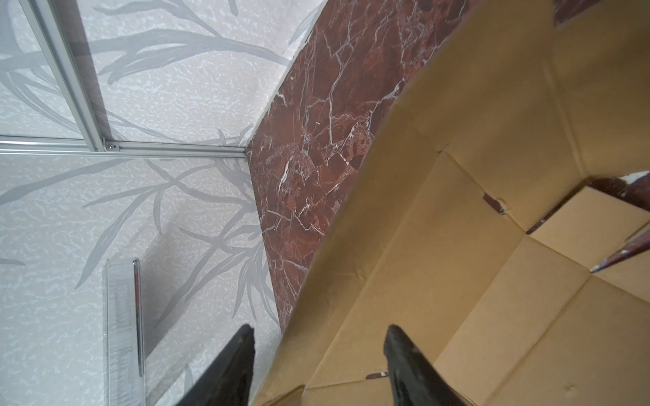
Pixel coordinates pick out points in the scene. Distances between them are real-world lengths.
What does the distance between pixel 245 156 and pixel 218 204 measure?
193 mm

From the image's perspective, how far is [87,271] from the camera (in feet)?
1.842

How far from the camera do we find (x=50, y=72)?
43.1 cm

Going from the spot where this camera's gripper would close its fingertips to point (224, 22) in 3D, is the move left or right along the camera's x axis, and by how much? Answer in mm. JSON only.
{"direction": "left", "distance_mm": 171}

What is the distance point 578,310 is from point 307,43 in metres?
0.515

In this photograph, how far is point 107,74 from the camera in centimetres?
46.2

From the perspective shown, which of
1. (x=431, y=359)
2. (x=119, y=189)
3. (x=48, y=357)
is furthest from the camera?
(x=119, y=189)

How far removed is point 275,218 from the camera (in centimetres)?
64.8

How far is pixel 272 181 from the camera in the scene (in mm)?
642

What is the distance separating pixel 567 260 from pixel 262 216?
2.149 feet

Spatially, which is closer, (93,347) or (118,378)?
(118,378)

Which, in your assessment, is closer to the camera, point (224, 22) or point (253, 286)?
point (224, 22)

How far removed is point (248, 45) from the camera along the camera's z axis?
1.585 ft

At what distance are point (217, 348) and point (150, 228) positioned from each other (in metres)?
0.378

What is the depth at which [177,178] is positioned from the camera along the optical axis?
2.378 feet

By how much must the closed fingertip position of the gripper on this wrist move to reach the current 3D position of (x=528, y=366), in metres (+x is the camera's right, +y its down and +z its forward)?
(0.179, 0.076, 0.097)

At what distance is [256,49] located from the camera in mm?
496

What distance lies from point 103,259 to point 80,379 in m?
0.247

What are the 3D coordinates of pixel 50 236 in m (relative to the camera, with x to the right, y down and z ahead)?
(-0.633, 0.071, 0.544)

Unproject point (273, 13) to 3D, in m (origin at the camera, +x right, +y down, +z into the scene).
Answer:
(-0.081, -0.341, 0.435)

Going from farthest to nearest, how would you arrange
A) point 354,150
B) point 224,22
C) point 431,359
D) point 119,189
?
point 119,189 → point 224,22 → point 354,150 → point 431,359

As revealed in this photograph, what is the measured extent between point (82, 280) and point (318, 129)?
658mm

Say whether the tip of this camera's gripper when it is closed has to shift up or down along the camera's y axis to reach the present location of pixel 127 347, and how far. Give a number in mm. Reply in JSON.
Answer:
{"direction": "down", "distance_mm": 240}

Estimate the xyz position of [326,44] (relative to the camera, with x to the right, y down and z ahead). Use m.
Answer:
(0.017, -0.268, 0.409)

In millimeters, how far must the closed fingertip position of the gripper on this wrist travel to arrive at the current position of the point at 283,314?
620

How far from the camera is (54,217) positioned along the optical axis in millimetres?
557

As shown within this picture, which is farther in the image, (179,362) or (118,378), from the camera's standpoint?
(179,362)
